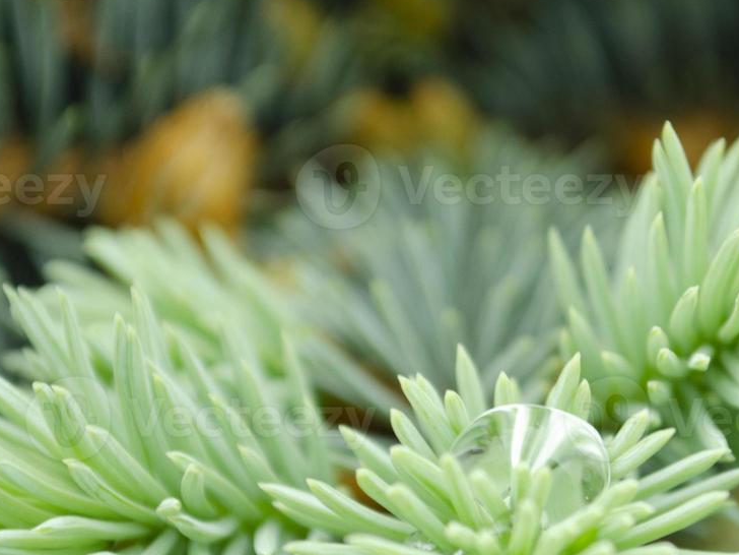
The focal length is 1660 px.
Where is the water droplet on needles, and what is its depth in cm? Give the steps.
Location: (538, 451)
Edge pixels: (465, 430), (607, 476)
Size in the image = √((607 - 465)² + (476 - 430)²) = 149 px
True size ≈ 1.0 cm
Depth = focal length · true size / size in the image = 1660 · 1.0 / 149 = 11.1 cm
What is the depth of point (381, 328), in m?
0.146
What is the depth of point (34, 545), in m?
0.114
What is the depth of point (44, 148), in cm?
15.6
